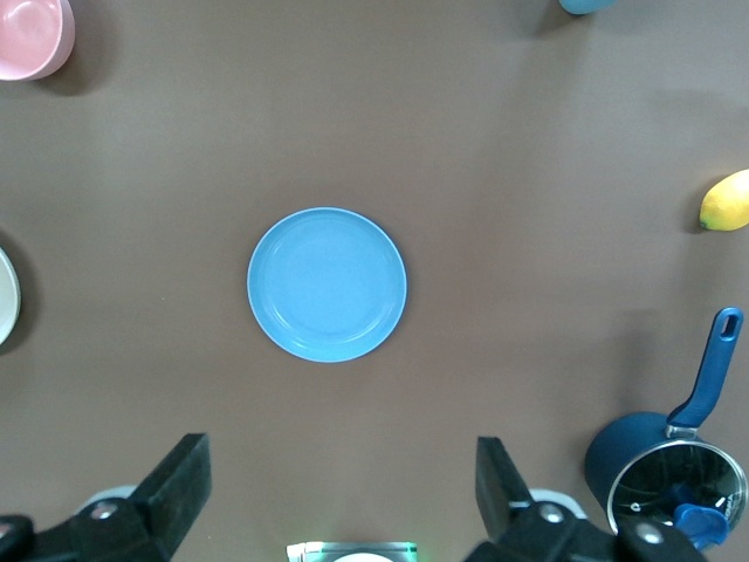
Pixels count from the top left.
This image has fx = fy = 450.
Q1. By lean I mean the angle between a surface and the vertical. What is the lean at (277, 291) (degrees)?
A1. Around 82°

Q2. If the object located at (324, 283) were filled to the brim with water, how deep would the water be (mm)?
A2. Around 10 mm

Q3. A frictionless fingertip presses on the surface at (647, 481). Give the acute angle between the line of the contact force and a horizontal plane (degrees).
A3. Around 83°

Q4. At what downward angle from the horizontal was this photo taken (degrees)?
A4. Around 78°

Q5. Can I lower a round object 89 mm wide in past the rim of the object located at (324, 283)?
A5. Yes

